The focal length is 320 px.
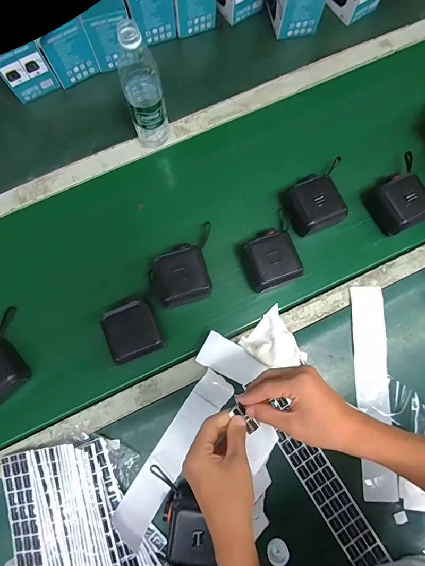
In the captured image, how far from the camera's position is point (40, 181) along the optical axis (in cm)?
61.9

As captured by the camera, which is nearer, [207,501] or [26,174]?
[207,501]

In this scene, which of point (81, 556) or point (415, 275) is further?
point (415, 275)

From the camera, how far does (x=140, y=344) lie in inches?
20.76

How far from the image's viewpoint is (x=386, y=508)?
50.7 cm

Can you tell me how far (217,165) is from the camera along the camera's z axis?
83.0 cm

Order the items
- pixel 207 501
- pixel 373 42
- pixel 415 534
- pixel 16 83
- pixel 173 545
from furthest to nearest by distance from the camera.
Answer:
pixel 373 42 → pixel 16 83 → pixel 415 534 → pixel 173 545 → pixel 207 501

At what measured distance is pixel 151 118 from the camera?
553mm

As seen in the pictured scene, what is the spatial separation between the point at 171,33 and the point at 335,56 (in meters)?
0.345

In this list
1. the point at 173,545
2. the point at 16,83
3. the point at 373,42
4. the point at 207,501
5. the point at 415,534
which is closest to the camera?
the point at 207,501

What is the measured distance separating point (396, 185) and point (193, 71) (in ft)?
1.646

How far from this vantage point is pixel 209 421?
380mm

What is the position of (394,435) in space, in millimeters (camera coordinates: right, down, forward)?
(193, 161, 337)

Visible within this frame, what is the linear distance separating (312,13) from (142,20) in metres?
0.338

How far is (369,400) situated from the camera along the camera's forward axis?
543 mm

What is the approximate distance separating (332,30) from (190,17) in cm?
30.7

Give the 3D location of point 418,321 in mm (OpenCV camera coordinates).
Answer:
(371, 69, 572)

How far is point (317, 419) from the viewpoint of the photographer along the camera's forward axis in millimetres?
334

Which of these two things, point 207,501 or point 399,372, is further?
point 399,372

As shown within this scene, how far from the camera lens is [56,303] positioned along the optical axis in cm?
75.0

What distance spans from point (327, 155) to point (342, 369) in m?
0.489

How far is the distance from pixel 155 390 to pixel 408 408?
16.97 inches

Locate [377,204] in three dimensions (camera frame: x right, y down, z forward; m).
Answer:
(0.307, -0.146, 0.592)
